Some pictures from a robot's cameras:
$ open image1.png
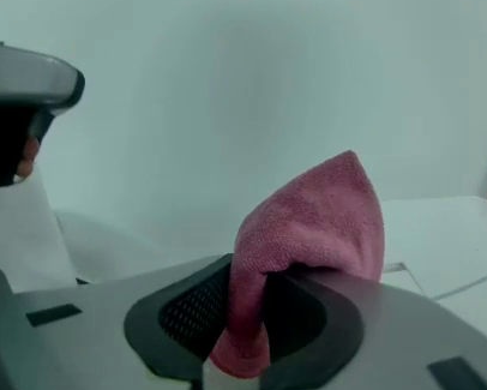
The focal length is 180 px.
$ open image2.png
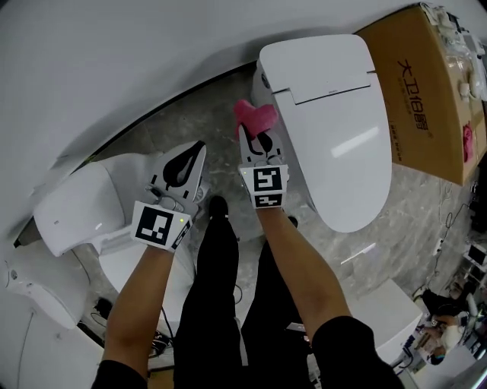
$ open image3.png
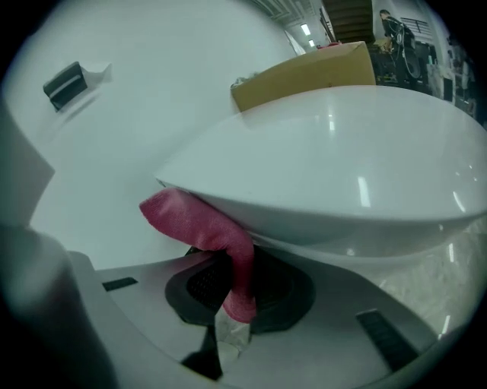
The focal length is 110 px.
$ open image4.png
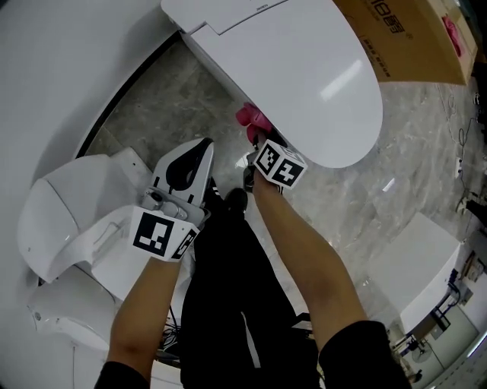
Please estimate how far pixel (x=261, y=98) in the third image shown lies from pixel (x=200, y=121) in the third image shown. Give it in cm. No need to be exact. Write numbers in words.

Thirty-seven centimetres

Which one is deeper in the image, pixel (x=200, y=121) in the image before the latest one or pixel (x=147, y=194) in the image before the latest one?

Pixel (x=200, y=121) in the image before the latest one

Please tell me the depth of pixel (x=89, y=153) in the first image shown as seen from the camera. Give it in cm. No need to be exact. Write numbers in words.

Thirty-six centimetres

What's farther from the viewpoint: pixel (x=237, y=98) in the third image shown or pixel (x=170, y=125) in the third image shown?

Pixel (x=237, y=98) in the third image shown

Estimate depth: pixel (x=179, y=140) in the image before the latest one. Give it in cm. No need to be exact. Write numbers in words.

Forty-seven centimetres

